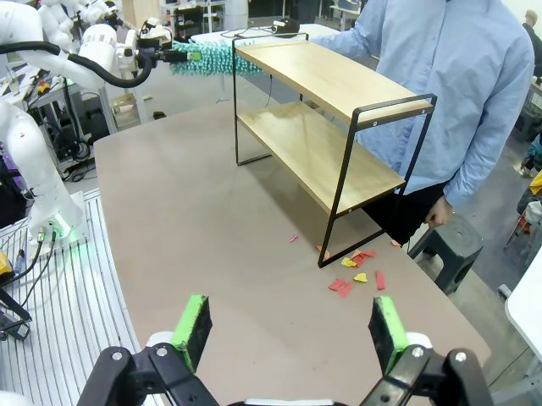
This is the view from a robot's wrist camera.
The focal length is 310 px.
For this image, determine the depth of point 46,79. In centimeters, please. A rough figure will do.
178 cm
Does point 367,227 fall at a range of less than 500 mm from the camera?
No
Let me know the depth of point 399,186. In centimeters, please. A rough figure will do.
59 cm
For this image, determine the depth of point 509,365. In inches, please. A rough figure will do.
44 in
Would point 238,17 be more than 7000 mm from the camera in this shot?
No
